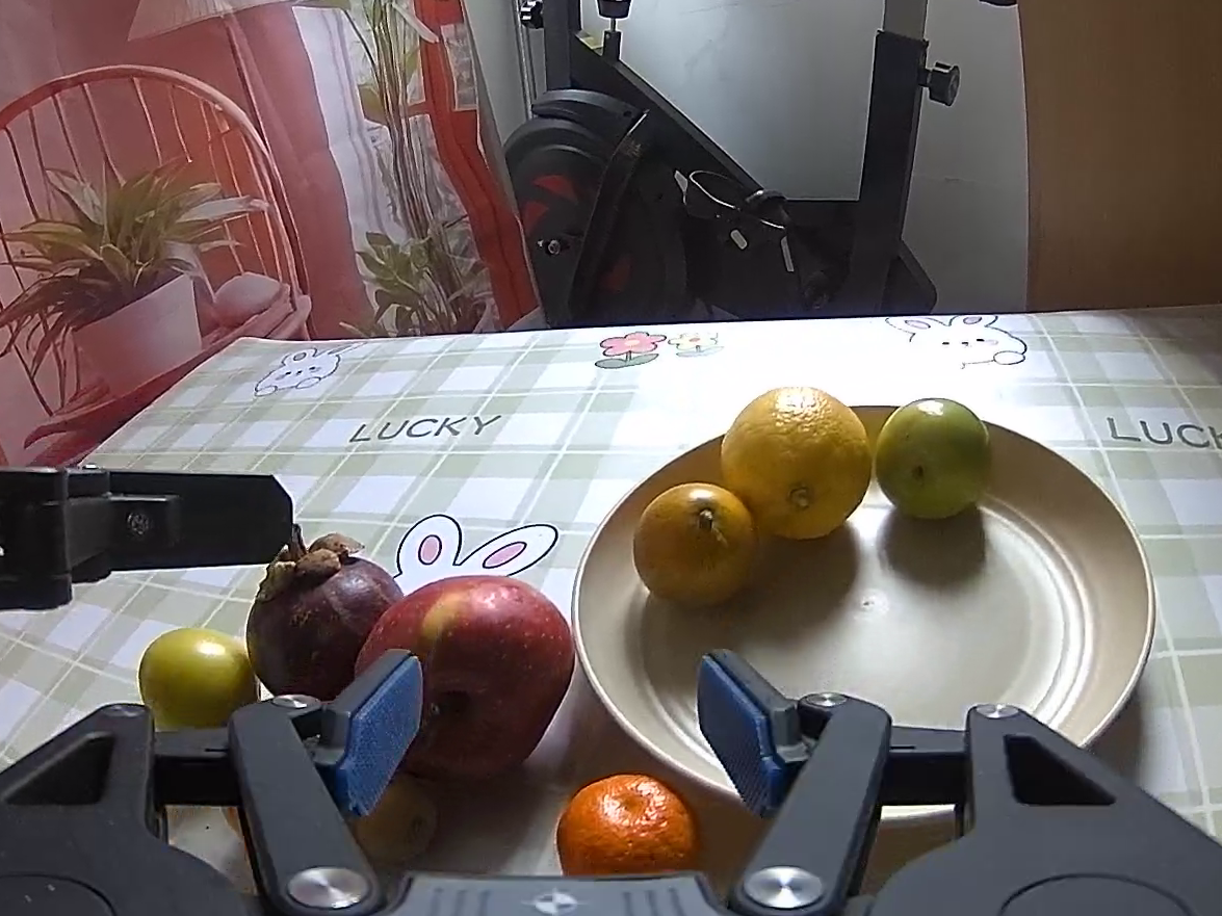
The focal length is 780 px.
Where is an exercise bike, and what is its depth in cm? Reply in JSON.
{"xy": [644, 221], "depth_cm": 119.4}
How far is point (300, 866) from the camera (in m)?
0.061
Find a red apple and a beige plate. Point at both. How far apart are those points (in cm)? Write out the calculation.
Red apple: pixel (494, 649), depth: about 20.8 cm
Beige plate: pixel (1025, 602), depth: about 22.6 cm
Offset across the image: about 17.6 cm
Depth offset = 22.6 - 20.8 = 1.8 cm
Distance = sqrt(offset across the image^2 + depth offset^2) = sqrt(17.6^2 + 1.8^2) = 17.7 cm
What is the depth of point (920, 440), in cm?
25.9
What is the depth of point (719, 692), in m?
0.122
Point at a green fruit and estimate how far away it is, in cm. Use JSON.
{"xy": [933, 442], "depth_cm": 25.6}
